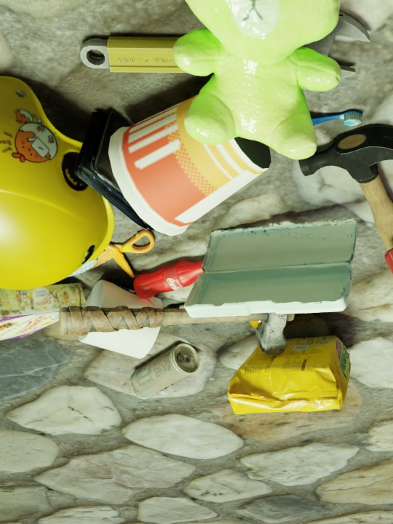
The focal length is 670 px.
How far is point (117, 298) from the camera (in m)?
0.92
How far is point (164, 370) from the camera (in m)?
1.10
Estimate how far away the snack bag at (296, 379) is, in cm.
99.2
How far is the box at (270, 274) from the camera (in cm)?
79.5
